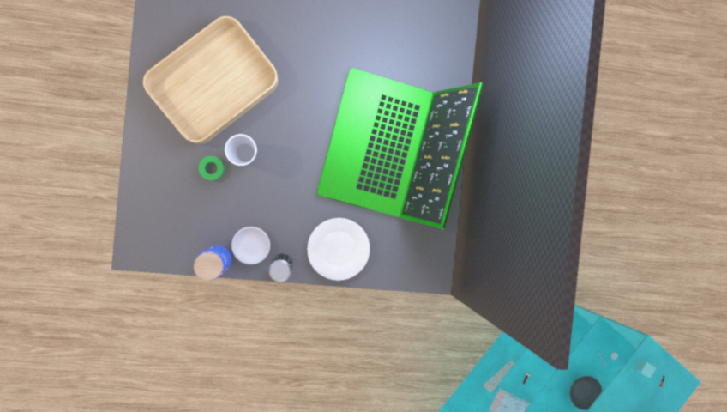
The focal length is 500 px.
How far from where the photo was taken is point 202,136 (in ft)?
4.266

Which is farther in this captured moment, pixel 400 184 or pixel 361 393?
pixel 361 393

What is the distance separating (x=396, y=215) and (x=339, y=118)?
0.992 ft

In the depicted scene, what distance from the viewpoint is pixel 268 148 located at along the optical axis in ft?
4.343

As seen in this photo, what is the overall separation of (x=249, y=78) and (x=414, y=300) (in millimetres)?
1278

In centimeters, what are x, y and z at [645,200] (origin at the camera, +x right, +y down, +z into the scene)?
(130.2, -2.6, 231.7)

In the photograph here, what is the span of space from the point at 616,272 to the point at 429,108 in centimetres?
149.0

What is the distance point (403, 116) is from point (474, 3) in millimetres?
374

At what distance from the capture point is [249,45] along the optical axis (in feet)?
4.292

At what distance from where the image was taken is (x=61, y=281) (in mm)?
2030

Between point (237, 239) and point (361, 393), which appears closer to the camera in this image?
point (237, 239)

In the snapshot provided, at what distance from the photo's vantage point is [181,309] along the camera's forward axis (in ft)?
6.850

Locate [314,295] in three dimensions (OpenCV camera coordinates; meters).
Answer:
(-0.212, 0.385, 2.151)

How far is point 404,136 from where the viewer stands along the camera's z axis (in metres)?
1.353

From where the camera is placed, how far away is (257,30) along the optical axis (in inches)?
51.67

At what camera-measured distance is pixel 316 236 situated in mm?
1332

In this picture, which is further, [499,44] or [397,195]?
[397,195]
